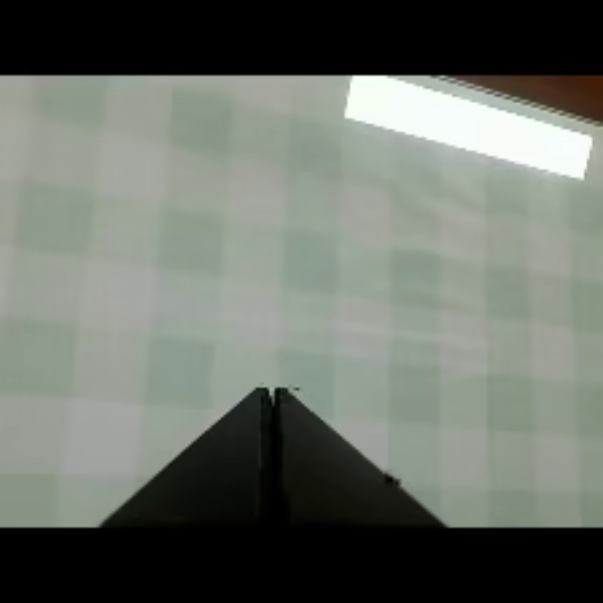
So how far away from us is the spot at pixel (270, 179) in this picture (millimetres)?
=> 408 millimetres from the camera.
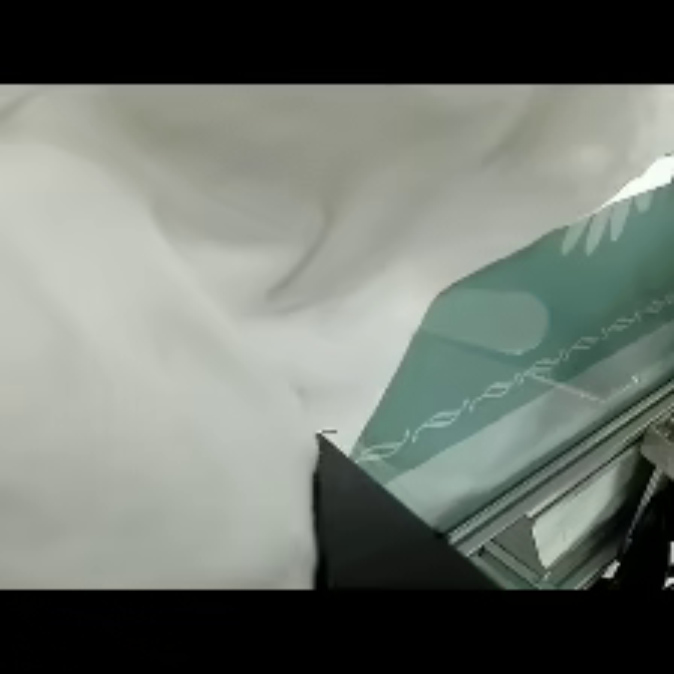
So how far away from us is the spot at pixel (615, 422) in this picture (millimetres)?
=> 455 millimetres from the camera.
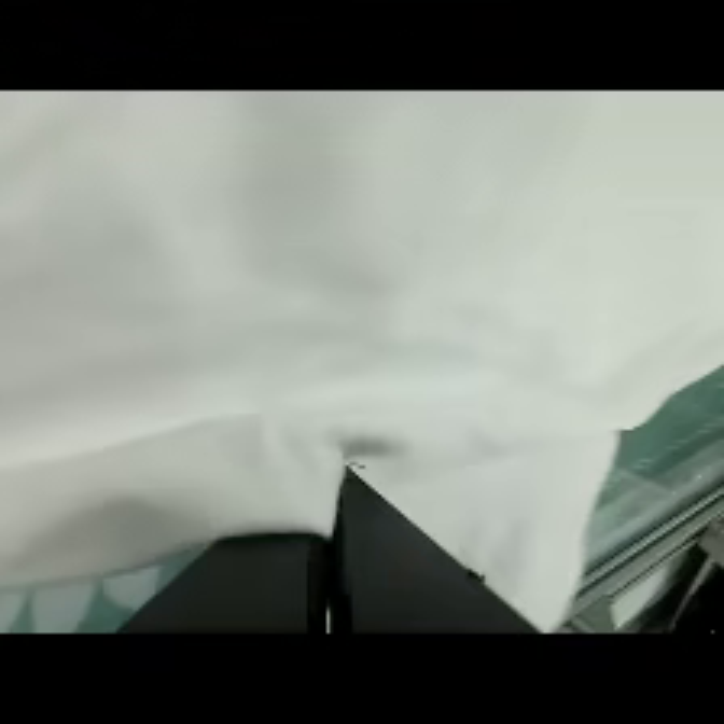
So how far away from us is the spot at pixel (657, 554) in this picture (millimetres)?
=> 505 millimetres from the camera.
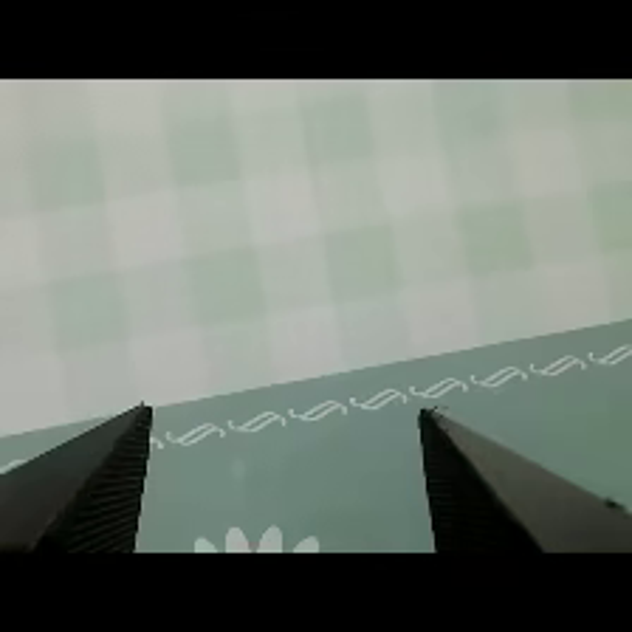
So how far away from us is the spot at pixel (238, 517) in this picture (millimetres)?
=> 374 millimetres from the camera.
